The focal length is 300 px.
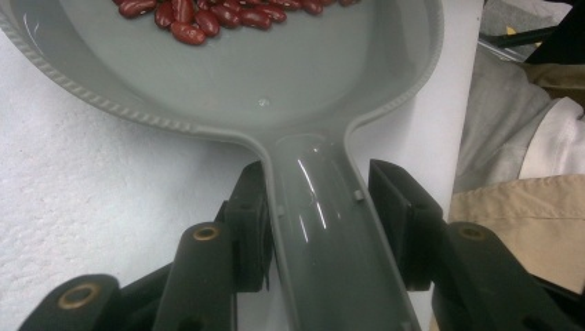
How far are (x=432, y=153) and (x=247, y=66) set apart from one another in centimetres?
9.8

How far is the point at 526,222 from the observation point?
21.1cm

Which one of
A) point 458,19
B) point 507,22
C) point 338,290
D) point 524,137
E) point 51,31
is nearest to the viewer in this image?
point 338,290

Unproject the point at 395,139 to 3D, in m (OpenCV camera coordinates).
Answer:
(0.051, -0.012, 0.146)

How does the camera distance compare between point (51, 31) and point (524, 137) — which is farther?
point (524, 137)

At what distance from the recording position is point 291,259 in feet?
0.24

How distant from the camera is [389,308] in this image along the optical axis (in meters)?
0.06

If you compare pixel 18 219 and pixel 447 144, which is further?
pixel 447 144

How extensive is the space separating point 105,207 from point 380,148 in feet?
0.38

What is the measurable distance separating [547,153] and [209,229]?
0.983ft

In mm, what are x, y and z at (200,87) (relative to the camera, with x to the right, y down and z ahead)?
(-35, -30, 114)

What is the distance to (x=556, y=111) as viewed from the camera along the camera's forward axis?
286mm

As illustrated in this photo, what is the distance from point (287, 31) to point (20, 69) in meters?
0.11

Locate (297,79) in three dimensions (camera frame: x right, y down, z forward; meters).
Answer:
(0.003, -0.038, 0.132)

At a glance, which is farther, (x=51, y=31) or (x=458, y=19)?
(x=458, y=19)

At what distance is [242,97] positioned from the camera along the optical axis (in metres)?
0.12

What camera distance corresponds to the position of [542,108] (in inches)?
12.89

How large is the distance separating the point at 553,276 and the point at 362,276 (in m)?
0.20

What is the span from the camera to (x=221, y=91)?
0.382ft

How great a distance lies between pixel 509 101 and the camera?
33.0 centimetres

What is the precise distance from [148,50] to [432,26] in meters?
0.12

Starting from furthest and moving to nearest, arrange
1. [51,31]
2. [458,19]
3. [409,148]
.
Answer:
[458,19] → [409,148] → [51,31]

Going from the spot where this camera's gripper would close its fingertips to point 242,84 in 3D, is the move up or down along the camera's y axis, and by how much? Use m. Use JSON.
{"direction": "up", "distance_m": 0.040}

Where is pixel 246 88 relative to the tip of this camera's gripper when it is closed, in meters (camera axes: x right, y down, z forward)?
(-0.029, -0.038, 0.009)

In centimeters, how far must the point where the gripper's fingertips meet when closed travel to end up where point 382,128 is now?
5.4

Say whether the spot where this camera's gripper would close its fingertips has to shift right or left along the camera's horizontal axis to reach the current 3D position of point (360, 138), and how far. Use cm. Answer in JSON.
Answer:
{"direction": "right", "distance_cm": 2.1}

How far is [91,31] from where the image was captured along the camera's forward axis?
11.3 centimetres
